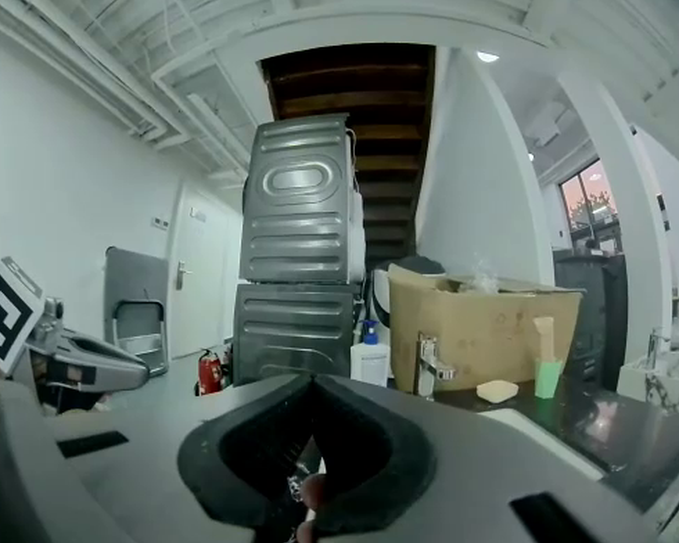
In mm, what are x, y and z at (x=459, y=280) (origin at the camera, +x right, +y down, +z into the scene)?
(571, 43, 947)

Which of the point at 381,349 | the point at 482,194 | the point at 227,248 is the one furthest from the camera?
the point at 227,248

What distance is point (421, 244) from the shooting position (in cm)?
239.7

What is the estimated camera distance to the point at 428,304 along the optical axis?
0.568 metres

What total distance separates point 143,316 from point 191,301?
0.847 meters

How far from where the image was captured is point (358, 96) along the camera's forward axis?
1.398 meters

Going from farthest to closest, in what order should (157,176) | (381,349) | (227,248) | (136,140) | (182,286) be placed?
(227,248), (182,286), (157,176), (136,140), (381,349)

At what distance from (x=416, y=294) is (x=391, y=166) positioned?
158.7cm

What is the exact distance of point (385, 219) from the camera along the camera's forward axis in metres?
2.251

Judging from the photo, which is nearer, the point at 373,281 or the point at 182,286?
the point at 373,281

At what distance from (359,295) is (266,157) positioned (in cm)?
78.3

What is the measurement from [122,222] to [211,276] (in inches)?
54.19

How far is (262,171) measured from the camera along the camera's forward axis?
0.894 metres

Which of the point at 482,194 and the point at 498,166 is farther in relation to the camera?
the point at 482,194

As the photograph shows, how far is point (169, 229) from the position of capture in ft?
6.008

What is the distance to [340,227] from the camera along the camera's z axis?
0.840m

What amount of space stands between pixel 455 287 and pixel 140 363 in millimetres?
1128

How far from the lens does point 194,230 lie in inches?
86.94

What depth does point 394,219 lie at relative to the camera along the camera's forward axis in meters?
2.252

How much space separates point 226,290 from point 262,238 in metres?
2.469

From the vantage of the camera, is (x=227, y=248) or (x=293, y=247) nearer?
(x=293, y=247)

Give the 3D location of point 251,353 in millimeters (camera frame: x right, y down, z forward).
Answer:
(-368, 354, 806)

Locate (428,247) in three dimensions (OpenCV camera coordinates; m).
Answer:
(0.943, -0.253, 2.153)
